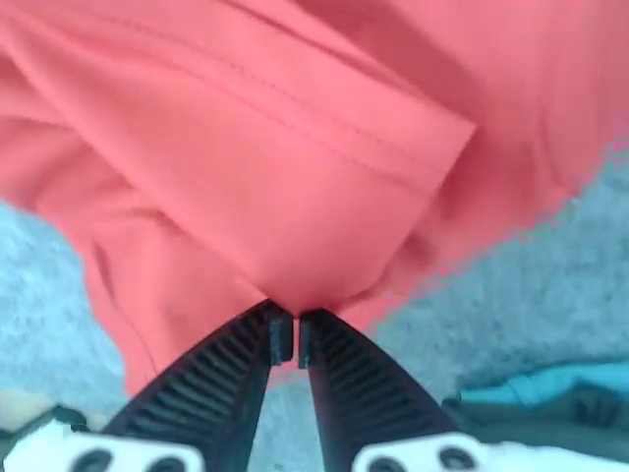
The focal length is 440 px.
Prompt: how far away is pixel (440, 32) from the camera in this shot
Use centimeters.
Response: 11.3 cm or so.

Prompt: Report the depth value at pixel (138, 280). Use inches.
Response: I'd estimate 6.0 in.

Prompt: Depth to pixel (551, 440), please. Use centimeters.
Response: The depth is 14.8 cm.

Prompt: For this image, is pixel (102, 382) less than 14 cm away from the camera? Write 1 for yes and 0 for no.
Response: 0

